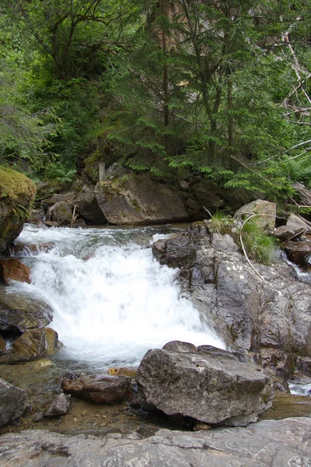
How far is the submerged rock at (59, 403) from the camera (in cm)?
404.3
